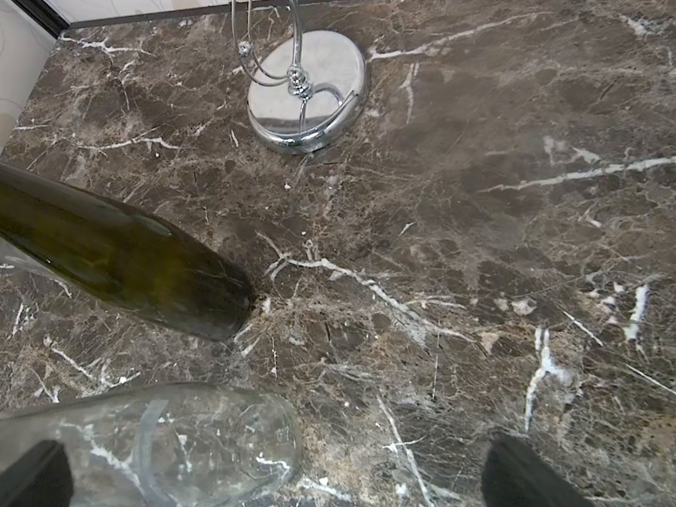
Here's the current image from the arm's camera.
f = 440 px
Is distance camera to the point at (x=508, y=190) smaller than 20 cm?
=> No.
Is distance camera to the point at (x=651, y=447) smaller than 60 cm?
=> Yes.
Is distance camera to the point at (x=409, y=25) smaller than 40 cm?
=> No.
